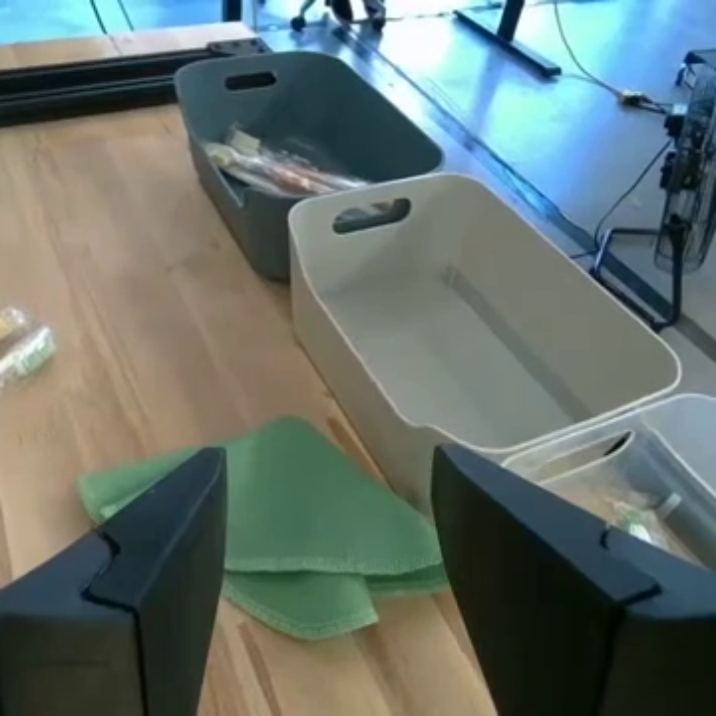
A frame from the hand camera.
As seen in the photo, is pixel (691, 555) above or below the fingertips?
below
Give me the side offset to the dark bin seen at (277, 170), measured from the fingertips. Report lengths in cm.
left by 1.3 centimeters
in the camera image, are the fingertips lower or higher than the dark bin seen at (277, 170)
lower
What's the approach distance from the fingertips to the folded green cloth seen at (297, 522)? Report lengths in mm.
approximately 165 millimeters
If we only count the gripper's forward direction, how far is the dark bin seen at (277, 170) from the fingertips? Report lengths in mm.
approximately 433 millimeters
